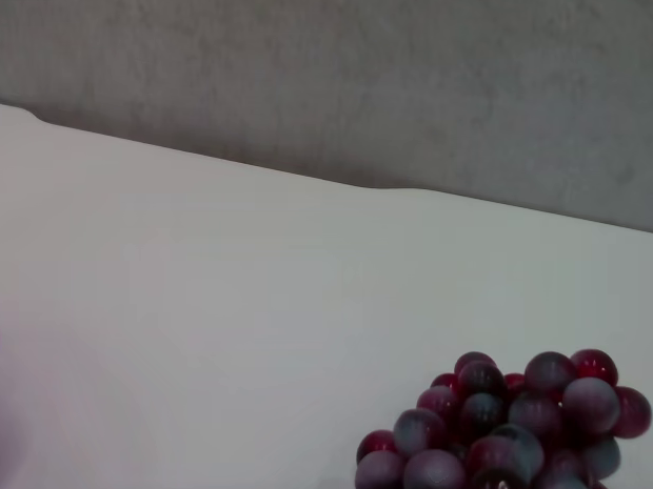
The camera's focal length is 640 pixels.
What is the distance between the point at [151, 72] and the point at [460, 157], measured point to point (meters)? Roughly is fine. 0.30 metres
What is the distance between the point at [301, 429] and the point at [275, 311], measured point to point (meters)? Roughly is fine. 0.10 metres
What is the distance between the point at [620, 269] and the point at [604, 197], measured point to point (meters)? Roughly is fine. 0.08 metres
Is it the case that the point at [604, 197] lies farther from the camera than the point at [275, 311]? yes
is the point at [151, 72] closer than 1 metre to the camera yes
I'd like the distance from the camera to the point at [620, 269]. [meters] Roughly is fine. 0.47 metres
Tell me the distance from the camera to the point at [460, 157]. [meters] Roughly is fine. 0.55 metres
